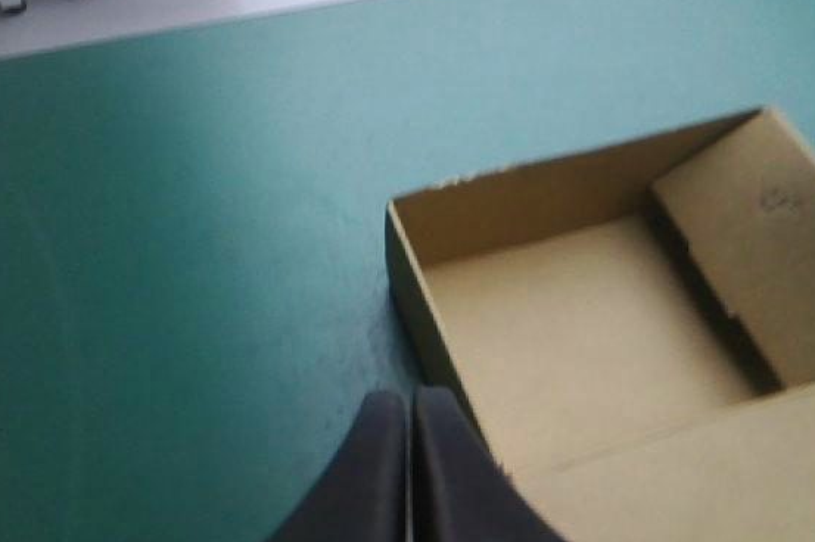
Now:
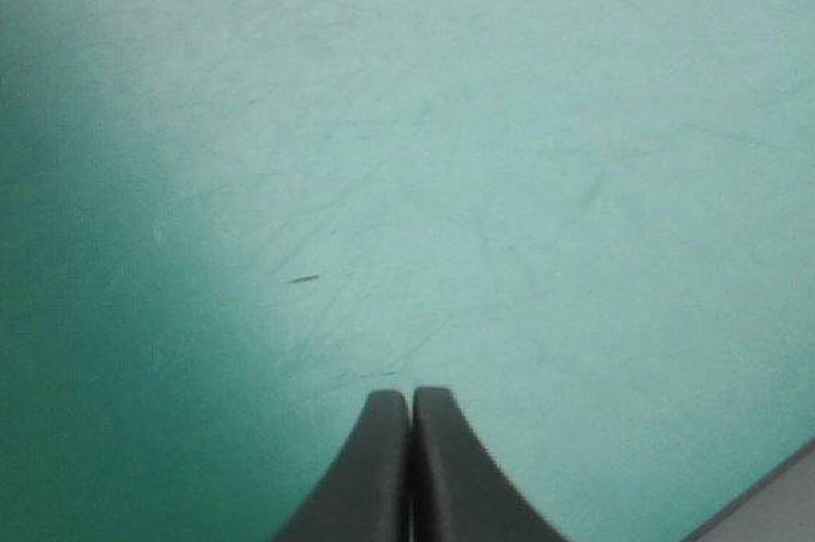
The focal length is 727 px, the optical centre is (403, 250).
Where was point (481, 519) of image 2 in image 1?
on the gripper
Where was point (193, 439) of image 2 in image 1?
out of view
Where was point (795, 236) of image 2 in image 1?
out of view
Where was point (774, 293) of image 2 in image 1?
out of view
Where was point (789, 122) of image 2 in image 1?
out of view
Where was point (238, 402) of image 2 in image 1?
out of view
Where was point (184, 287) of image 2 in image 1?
out of view
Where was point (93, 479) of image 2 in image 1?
out of view
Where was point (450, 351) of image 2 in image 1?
out of view
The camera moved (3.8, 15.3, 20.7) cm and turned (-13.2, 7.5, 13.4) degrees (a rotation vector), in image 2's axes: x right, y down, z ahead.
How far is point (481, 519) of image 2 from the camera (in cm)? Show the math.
Match in image 1: it moves with the camera, so can't triangulate
Estimated depth ≈ 7.9 cm
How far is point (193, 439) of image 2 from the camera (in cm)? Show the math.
Match in image 1: out of view, so can't triangulate
Estimated depth ≈ 18.7 cm
